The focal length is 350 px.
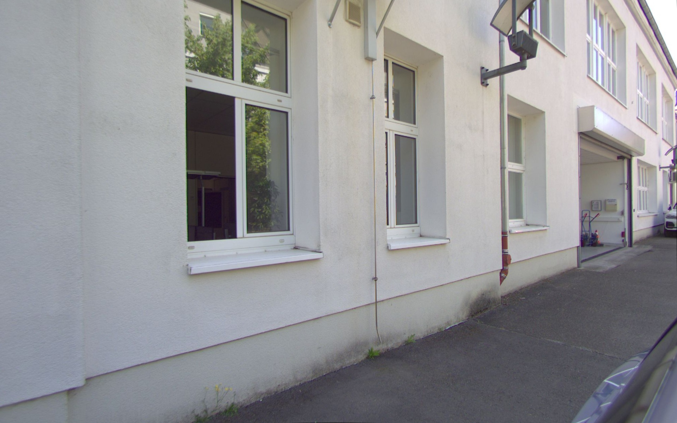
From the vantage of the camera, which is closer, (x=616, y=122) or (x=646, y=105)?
(x=616, y=122)

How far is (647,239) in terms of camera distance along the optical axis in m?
13.3

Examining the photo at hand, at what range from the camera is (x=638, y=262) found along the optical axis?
8.97 meters

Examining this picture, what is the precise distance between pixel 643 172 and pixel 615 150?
544 centimetres

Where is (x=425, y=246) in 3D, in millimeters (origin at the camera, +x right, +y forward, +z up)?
(1072, 4112, -437)

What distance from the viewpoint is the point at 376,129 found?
364cm

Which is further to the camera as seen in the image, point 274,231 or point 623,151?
point 623,151

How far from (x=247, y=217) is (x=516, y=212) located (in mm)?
6521

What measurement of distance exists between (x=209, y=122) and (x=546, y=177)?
6.87 m

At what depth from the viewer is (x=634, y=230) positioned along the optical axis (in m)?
12.6

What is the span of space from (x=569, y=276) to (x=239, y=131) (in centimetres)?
734

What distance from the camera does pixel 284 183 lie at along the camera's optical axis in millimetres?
3549

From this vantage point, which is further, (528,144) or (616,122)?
(616,122)

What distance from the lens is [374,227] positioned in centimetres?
358

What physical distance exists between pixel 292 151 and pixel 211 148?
4.90m

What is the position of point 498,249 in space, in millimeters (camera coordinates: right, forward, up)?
(2497, 5331, -614)

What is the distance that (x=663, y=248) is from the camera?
11710mm

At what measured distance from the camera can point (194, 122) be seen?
688 cm

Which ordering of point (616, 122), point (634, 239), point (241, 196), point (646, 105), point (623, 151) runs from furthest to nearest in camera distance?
point (646, 105)
point (634, 239)
point (623, 151)
point (616, 122)
point (241, 196)

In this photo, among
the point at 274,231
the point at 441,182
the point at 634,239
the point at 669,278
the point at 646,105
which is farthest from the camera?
the point at 646,105

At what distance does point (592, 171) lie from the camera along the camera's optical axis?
13.4 m

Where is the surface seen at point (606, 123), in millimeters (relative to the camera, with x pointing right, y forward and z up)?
(6777, 8713, 2006)

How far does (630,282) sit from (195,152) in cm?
900
